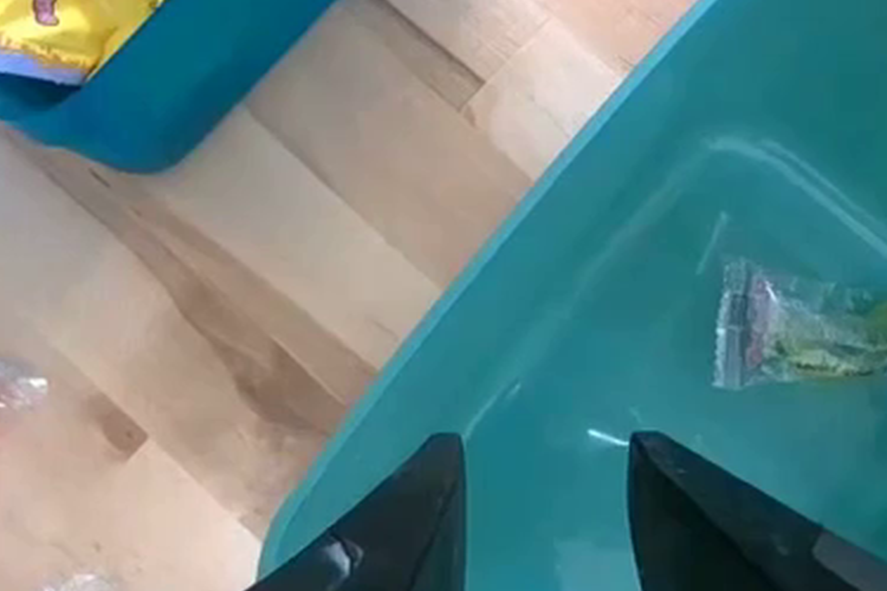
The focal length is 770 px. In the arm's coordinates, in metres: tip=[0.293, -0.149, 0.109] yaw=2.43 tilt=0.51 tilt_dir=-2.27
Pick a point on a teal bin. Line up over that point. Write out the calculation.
Teal bin: at (852, 135)
Going straight down, the gripper lands at: (532, 467)
Gap right in the picture ≈ 0.088 m
Gap up in the picture ≈ 0.091 m
Picture right, in the arm's axes = (cos(yaw), sin(yaw)) = (cos(2.43), sin(2.43)) = (-0.757, 0.653)
Picture up, in the arm's axes = (-sin(yaw), cos(yaw)) = (-0.653, -0.757)
Move = gap right × picture right + gap up × picture up = 0.088 × (-0.757, 0.653) + 0.091 × (-0.653, -0.757) = (-0.126, -0.011) m
Goal = tip + move = (0.293, -0.149) + (-0.126, -0.011) = (0.167, -0.160) m
Length of the move = √((-0.126)² + (-0.011)²) = 0.126 m
Lined up before moving (within 0.02 m)? 0.126 ≥ 0.02, so no
